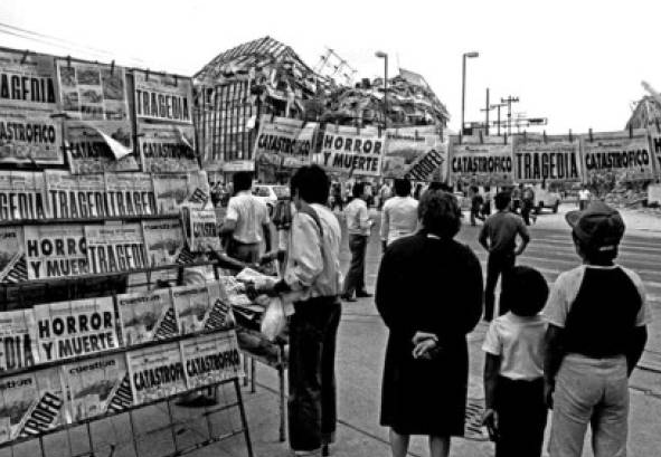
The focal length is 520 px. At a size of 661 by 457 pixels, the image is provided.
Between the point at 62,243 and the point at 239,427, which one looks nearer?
the point at 62,243

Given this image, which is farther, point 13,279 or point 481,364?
point 481,364

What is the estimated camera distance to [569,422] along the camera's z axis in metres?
2.62

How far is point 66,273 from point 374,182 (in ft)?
145

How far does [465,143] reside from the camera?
531 centimetres

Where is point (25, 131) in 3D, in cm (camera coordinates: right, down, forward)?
(-179, -57, 301)

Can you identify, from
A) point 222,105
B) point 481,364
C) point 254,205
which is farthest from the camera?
point 254,205

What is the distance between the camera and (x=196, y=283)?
3.94 meters

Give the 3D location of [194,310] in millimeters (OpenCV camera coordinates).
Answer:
(-927, 552, 3524)

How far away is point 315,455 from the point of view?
3.47 metres

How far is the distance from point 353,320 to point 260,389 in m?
2.64

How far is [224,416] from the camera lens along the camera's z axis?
4.24 meters

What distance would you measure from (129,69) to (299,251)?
165 cm

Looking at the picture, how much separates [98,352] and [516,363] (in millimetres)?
2366

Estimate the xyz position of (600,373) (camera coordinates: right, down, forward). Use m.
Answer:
(1.29, 0.70, 2.55)

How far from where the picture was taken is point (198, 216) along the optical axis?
366 centimetres

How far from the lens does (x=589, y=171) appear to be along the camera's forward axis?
5027mm

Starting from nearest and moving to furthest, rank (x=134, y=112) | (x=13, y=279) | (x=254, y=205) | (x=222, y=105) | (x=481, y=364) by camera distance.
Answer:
(x=13, y=279)
(x=134, y=112)
(x=222, y=105)
(x=481, y=364)
(x=254, y=205)

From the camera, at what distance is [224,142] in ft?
15.3

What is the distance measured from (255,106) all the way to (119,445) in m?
3.01

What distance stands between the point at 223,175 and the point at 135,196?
36143mm

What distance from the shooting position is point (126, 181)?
135 inches
